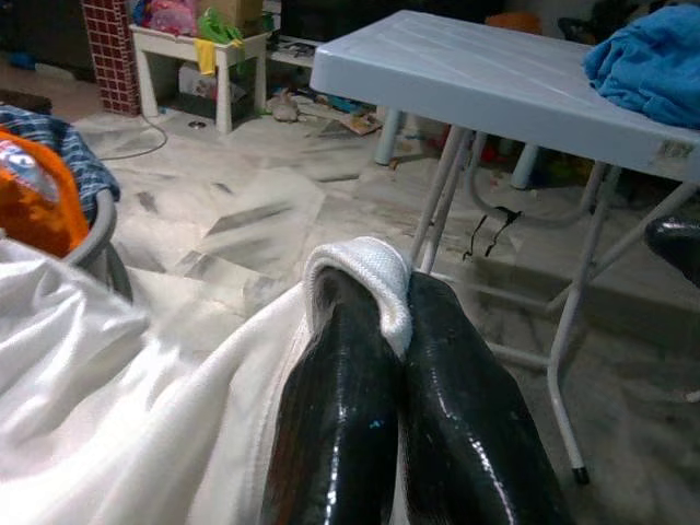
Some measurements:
What depth does the camera see the point at [654, 170] at, in centimeters? Number only.
47.2
Looking at this photo, would you say the point at [610, 461] is nearer to the camera than the point at [546, 120]?
nope
Is the point at [317, 238] less than 68 centimeters out from the lens?
nope
Which sits closer to the camera, the point at [339, 284] or the point at [336, 83], in this frame?
point at [339, 284]
